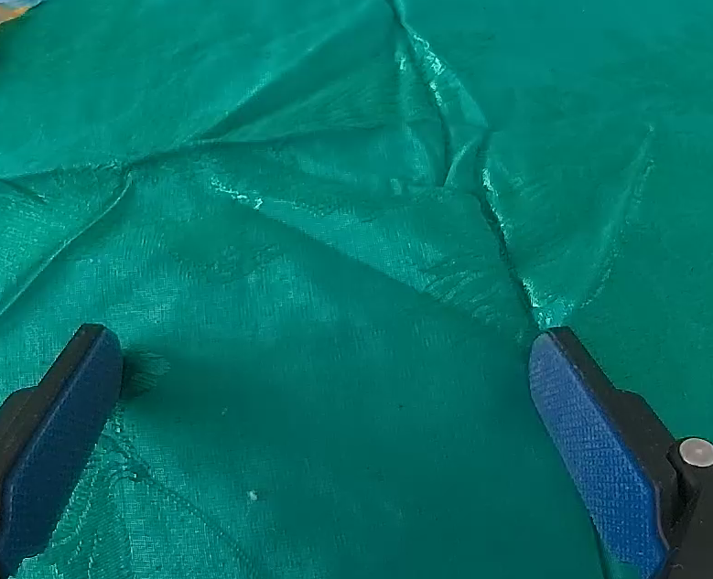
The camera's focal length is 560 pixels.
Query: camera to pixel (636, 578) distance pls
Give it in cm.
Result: about 10 cm
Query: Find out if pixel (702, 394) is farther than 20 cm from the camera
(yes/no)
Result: no
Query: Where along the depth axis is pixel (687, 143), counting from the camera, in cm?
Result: about 15 cm
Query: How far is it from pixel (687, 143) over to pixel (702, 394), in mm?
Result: about 81 mm
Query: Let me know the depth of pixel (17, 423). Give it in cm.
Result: about 8 cm
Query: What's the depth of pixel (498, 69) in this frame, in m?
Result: about 0.16 m
